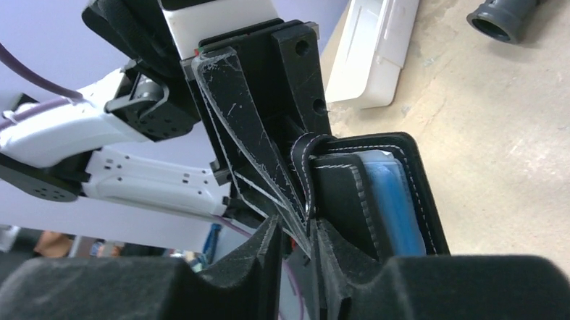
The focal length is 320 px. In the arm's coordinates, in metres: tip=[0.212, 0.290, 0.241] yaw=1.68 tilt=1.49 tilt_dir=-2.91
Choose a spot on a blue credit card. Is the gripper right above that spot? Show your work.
Blue credit card: pixel (387, 175)
Spot straight below the gripper: (540, 269)
Offset right in the image: about 0.055 m, after correcting for the viewing angle (in raw pixels, the point is left of the landing spot)
Offset up in the image: about -0.011 m, after correcting for the viewing angle (in raw pixels, the point is above the landing spot)
Image right, in the arm's axes = (cos(yaw), sin(yaw)) = (cos(1.68), sin(1.68)) = (-0.109, 0.994)
Image up, in the arm's axes = (-sin(yaw), cos(yaw)) = (-0.994, -0.109)
Move = offset right * image right + offset up * image up = 0.055 * (-0.109, 0.994) + (-0.011) * (-0.994, -0.109) = (0.005, 0.056) m
New position = tip + move = (0.212, 0.290) + (0.005, 0.056) = (0.217, 0.346) m
Distance to move = sqrt(0.005^2 + 0.056^2) = 0.056 m
Lined up (within 0.02 m)? 0.056 >= 0.02, so no
